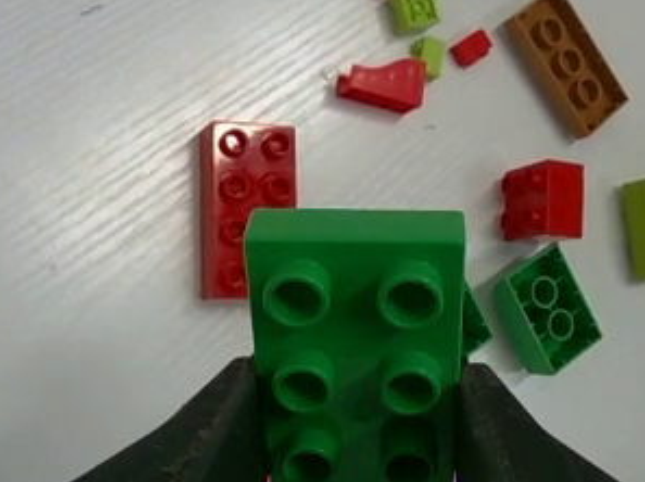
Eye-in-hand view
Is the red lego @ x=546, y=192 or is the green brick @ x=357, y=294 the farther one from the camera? the red lego
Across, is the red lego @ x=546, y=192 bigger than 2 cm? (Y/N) Y
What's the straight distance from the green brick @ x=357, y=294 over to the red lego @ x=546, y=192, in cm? 23.9 cm
